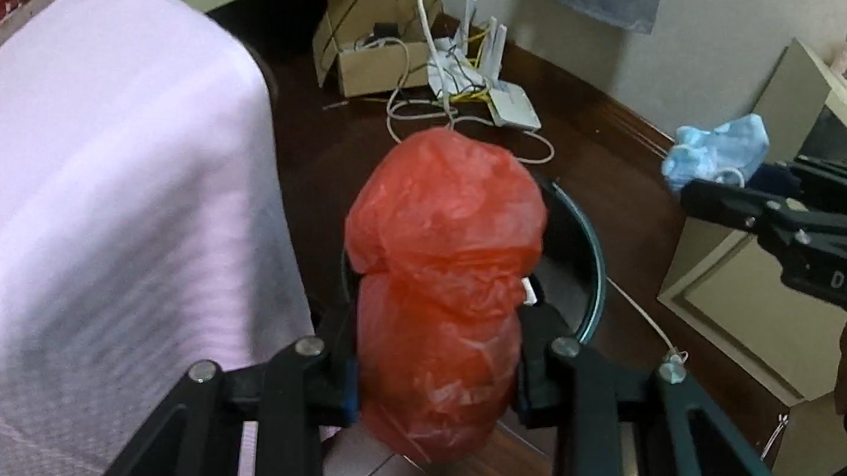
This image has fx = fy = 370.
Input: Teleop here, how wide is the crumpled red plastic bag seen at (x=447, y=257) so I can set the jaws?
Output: 40 millimeters
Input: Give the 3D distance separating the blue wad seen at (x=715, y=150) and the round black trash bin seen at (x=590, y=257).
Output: 193 millimeters
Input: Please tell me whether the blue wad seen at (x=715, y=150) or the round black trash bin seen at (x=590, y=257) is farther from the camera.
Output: the round black trash bin
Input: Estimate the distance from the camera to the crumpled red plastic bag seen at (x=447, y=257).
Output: 79 millimeters
